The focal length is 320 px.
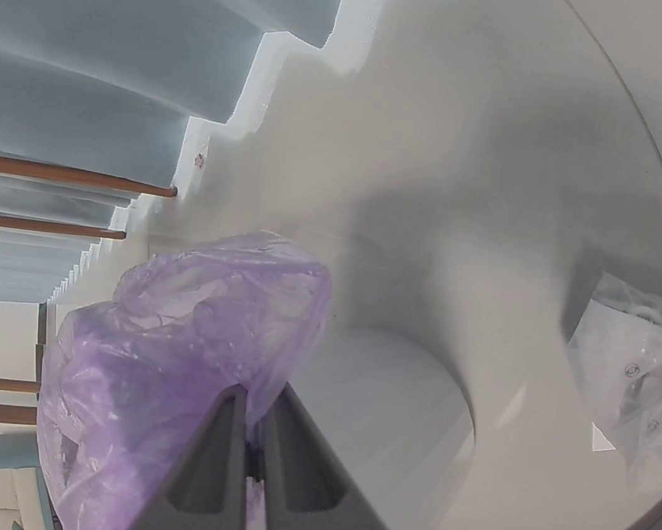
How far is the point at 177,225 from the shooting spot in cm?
55.9

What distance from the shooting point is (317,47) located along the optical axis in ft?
1.02

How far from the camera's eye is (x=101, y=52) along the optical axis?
0.26 meters

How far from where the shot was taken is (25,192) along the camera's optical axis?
54.0cm

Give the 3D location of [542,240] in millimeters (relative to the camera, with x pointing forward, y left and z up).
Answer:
(210, -147, 13)

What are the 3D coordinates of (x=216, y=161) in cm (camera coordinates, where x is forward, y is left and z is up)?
(48.1, 18.2, 16.6)

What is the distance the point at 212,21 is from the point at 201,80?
8.1 cm

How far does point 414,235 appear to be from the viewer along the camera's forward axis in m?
0.27

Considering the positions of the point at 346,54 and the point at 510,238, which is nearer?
the point at 510,238

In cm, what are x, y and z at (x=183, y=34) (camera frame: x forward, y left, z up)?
(31.3, 17.4, 28.8)

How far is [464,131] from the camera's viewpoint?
243mm

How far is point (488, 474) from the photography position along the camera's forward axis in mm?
220

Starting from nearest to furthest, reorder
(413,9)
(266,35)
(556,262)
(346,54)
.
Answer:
(556,262) < (413,9) < (346,54) < (266,35)

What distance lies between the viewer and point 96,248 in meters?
0.99

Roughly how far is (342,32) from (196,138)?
1.138 feet

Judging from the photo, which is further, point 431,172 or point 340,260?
point 340,260

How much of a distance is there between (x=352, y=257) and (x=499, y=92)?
18.9 centimetres

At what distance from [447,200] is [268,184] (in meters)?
0.23

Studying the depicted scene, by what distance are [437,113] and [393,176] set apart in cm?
6.6

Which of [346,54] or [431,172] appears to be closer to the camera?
[431,172]

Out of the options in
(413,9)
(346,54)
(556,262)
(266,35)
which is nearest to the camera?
(556,262)

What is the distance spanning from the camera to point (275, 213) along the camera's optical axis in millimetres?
383

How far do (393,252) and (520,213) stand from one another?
0.352 feet
